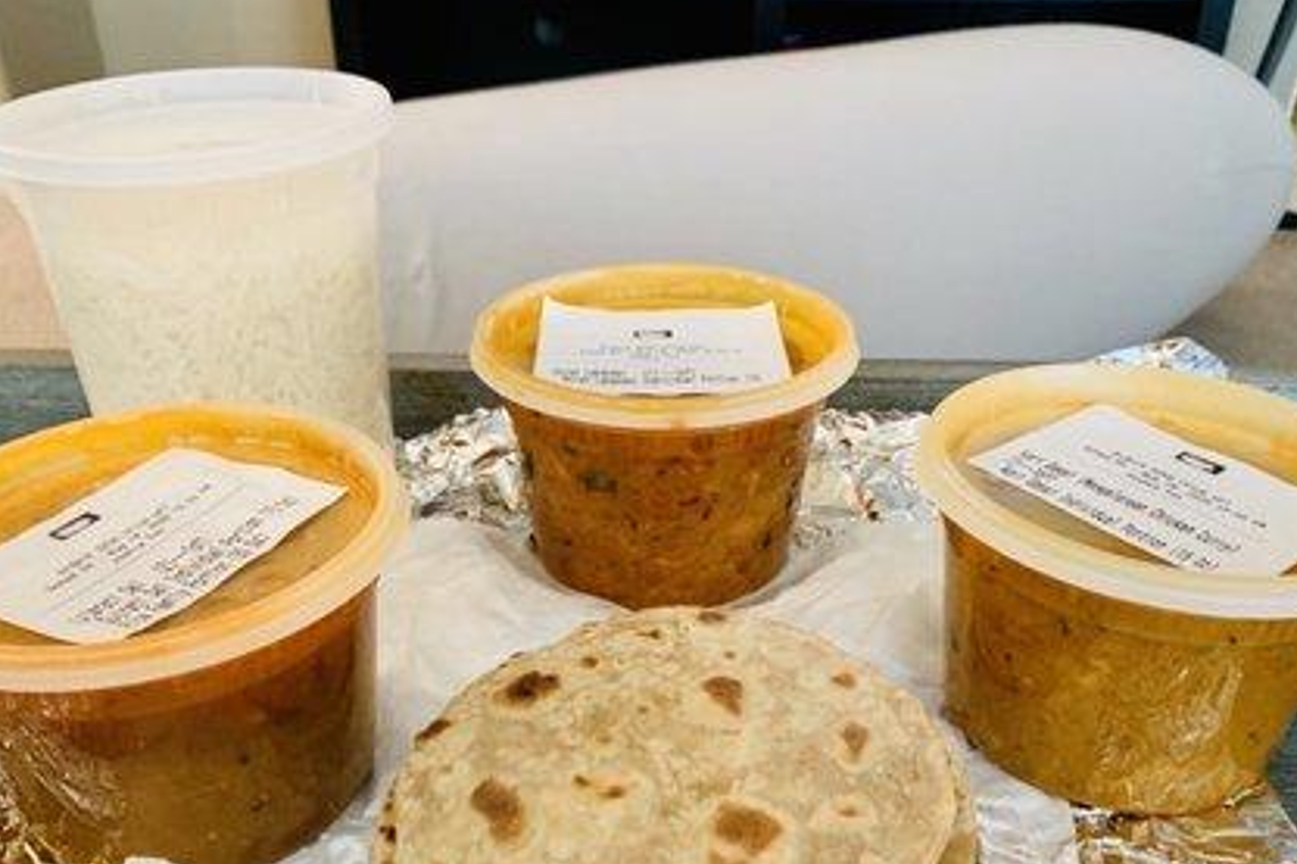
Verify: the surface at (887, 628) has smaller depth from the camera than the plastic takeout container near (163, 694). No.
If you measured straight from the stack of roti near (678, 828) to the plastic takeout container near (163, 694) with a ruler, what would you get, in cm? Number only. 11.5
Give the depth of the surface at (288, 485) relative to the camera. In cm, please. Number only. 46.5
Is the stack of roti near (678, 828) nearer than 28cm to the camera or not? No.
